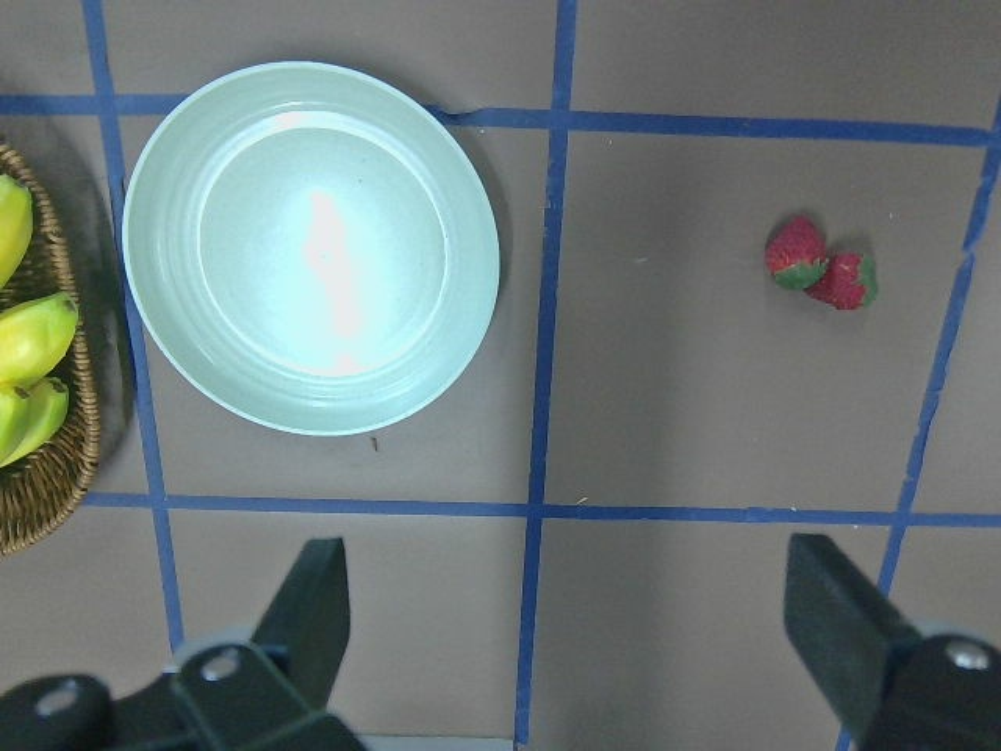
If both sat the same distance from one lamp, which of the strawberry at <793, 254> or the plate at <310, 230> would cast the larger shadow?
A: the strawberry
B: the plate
B

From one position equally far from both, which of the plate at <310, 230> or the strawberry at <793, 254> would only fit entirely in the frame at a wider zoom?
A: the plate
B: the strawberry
A

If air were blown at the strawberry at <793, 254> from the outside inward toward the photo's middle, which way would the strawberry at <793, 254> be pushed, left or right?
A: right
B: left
B

